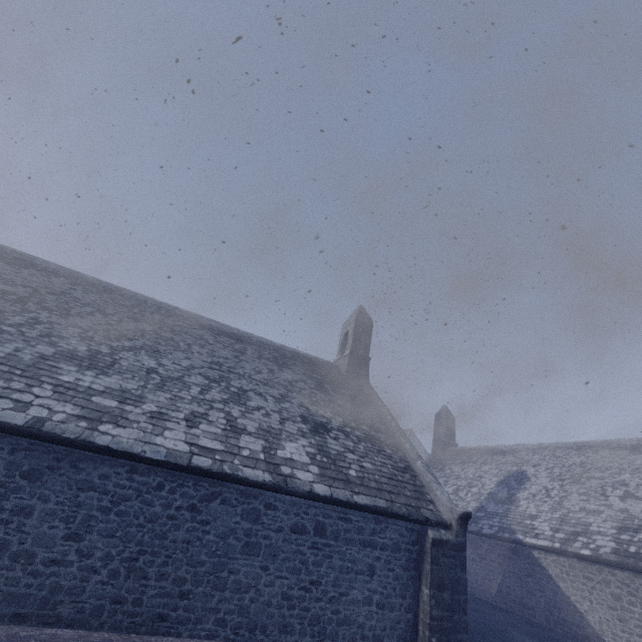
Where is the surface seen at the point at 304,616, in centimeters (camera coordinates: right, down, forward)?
(-36, 649, 705)

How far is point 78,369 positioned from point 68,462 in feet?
8.95

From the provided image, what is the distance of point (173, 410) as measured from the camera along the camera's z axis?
27.6 feet

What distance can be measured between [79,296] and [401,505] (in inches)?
519

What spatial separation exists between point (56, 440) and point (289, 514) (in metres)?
5.17

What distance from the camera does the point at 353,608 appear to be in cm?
750

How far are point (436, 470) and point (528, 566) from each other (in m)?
11.9

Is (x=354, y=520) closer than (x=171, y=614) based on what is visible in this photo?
No

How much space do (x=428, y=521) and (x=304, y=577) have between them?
3.73 m

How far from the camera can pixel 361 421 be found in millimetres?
12430

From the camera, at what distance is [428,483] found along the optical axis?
10297 millimetres

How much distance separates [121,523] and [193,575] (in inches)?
70.4

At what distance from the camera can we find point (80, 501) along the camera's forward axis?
6254 mm

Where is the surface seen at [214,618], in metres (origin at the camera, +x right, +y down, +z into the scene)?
(-2.14, 5.95, 6.42)

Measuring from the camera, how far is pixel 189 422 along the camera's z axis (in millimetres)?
8258

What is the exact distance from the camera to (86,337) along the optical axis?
31.6 feet

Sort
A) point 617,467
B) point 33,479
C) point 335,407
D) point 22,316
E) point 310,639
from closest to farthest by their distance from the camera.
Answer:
point 33,479
point 310,639
point 22,316
point 335,407
point 617,467

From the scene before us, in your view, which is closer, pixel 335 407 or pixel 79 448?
pixel 79 448

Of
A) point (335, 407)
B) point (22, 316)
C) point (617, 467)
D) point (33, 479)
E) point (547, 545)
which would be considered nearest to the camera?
point (33, 479)

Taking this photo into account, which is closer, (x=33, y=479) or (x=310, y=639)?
(x=33, y=479)

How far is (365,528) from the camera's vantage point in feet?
27.2

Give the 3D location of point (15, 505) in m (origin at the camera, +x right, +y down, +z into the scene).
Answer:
(-5.59, 3.37, 5.87)

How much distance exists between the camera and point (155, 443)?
23.6 ft
